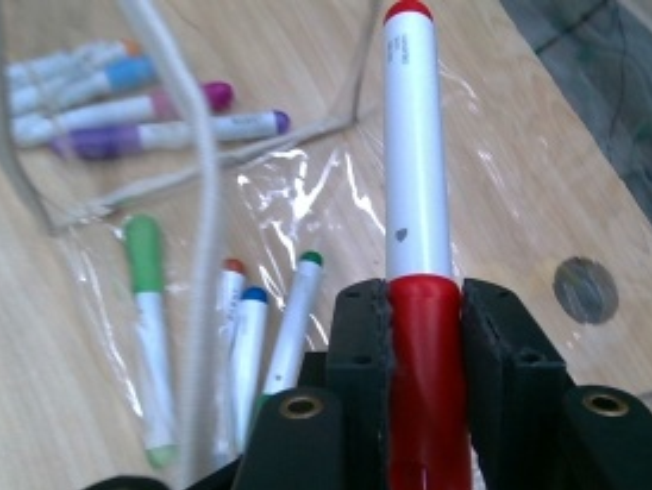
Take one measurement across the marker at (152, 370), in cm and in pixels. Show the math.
True span ≈ 13.7 cm
Edges: (141, 216), (159, 468)
Span in pixels = √((159 - 141)² + (468 - 216)²) = 253 px
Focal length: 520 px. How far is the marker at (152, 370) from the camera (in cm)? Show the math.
Depth = focal length · true span / span in pixels = 520 · 13.7 / 253 = 28.2 cm
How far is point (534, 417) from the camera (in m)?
0.073
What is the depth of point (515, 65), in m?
0.415
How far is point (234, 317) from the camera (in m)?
0.286
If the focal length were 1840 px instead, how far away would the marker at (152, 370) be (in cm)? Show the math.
Depth = focal length · true span / span in pixels = 1840 · 13.7 / 253 = 99.6 cm
